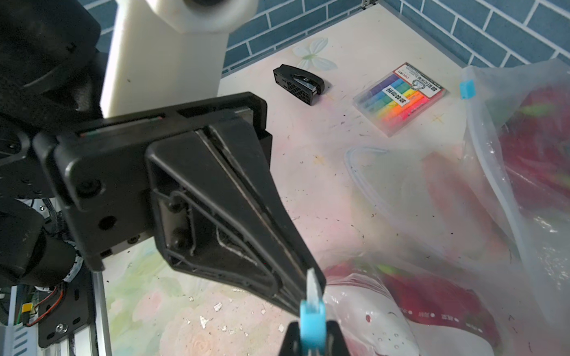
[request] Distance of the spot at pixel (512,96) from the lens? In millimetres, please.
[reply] ~266 millimetres
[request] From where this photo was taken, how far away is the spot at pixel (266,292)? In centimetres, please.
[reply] ~11.8 centimetres
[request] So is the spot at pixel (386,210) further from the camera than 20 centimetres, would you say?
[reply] Yes
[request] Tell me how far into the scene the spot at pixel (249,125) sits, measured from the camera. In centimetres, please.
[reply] ~11.9 centimetres
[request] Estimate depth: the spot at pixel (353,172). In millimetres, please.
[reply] ~445 millimetres
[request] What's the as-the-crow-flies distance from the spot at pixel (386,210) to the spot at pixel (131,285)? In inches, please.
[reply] ~15.6 inches
